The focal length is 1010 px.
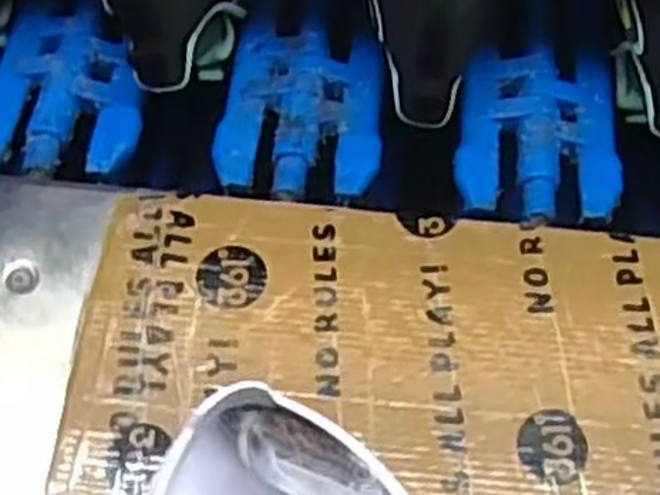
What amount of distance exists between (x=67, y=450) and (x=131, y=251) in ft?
0.327

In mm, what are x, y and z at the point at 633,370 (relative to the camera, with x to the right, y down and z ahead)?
(143, 58, 470)

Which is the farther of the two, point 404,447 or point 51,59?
point 51,59

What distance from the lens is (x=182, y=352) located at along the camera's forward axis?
47.5 cm

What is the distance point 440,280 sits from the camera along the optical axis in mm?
492

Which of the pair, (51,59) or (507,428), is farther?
(51,59)

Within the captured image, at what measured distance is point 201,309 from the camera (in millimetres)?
486

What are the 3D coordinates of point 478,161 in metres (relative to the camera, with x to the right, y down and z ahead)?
(0.085, -0.049, 0.572)

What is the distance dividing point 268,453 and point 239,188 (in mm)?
296

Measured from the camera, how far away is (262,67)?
603 mm

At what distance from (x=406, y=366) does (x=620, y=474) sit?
107 mm

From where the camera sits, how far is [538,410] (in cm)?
46.0

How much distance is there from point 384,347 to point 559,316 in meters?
0.086

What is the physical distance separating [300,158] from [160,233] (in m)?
0.099

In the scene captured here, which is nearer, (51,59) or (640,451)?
(640,451)

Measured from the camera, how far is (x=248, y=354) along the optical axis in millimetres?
474

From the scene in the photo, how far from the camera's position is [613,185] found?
0.564 meters

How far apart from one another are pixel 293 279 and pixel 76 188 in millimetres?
123

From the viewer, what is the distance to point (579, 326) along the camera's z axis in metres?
0.482

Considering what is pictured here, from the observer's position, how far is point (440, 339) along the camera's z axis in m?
0.478

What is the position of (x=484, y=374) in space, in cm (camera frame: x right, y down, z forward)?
(7.2, 5.9, 46.9)
